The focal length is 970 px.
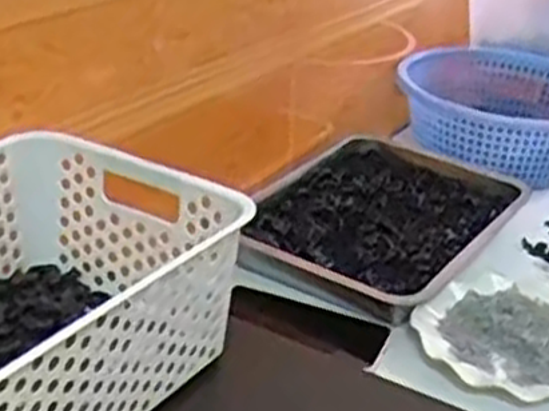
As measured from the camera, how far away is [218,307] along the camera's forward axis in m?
0.65

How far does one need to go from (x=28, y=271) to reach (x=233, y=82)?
554mm

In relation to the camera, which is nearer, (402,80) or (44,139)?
(44,139)

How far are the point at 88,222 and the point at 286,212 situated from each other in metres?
0.35

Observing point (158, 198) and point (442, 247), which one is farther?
point (442, 247)

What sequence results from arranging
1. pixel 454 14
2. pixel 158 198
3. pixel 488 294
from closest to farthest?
1. pixel 158 198
2. pixel 488 294
3. pixel 454 14

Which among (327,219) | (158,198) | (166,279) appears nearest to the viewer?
(166,279)

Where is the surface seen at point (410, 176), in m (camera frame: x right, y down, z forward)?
(0.162, -0.034, 1.148)

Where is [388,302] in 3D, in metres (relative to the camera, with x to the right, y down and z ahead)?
(0.104, 0.089, 0.890)

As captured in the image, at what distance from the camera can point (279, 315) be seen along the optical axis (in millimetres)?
909

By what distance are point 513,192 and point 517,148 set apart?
0.290 ft

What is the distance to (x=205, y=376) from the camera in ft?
2.20

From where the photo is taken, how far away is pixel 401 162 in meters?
1.18

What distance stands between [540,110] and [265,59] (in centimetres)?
43.0

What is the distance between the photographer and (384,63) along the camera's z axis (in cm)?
127.5

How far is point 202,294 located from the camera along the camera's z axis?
61.4cm

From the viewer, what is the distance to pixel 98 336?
0.54 m

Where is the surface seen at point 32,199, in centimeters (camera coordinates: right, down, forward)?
(-18.0, -0.5, 74.9)

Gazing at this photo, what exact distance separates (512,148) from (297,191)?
28.4 cm

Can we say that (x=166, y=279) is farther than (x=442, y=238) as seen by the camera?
No

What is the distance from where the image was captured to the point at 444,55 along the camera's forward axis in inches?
52.47

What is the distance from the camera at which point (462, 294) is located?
3.065 feet

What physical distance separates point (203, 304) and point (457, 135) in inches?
25.62
